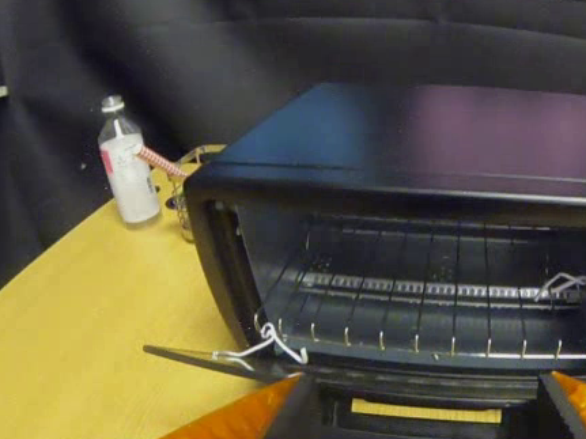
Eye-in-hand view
Prompt: In terms of depth, which comes first from the camera: the small plastic bottle near (127,169) or the wooden table near (68,351)?
Response: wooden table

Prompt: Distance of the small plastic bottle near (127,169) relative to the wooden table near (68,351)? Give it in centimetres.
Response: 25.8

Prompt: Let me know the depth of the surface at (543,257). Give it in centimetres.
Response: 32.6

